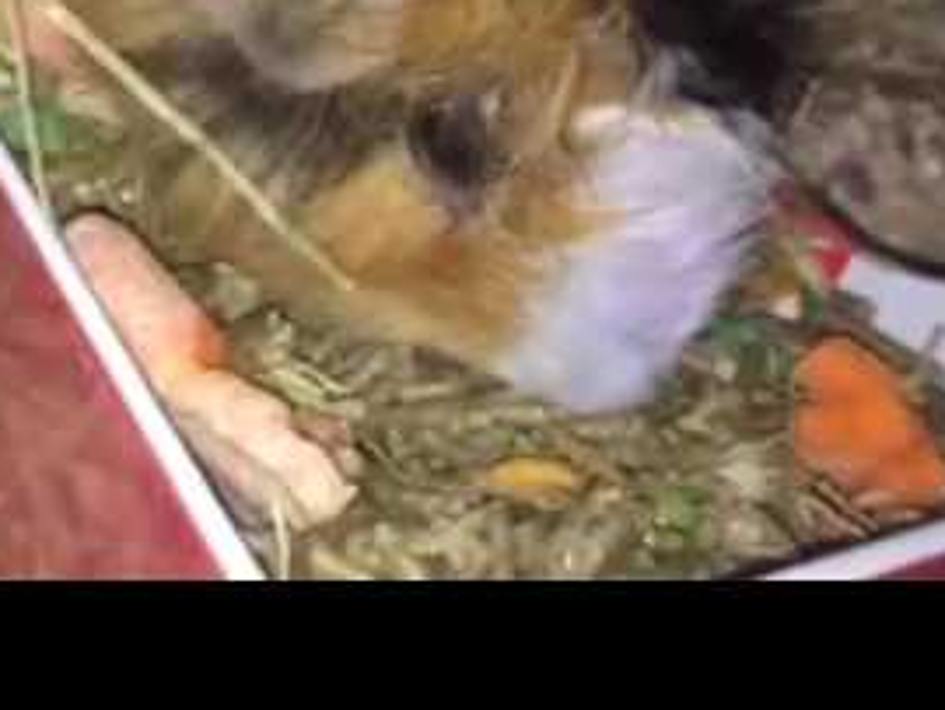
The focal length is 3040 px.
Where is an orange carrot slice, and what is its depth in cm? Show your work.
Position in the image: (204, 386)
Edges: (78, 222), (323, 522)
Size in pixels = √((323 - 78)² + (522 - 222)²) = 387 px
True size ≈ 5.5 cm
Depth = focal length · true size / size in pixels = 3040 · 5.5 / 387 = 43.2 cm
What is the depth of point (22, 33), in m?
0.469
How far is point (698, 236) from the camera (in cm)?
44.4
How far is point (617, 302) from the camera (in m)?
0.444
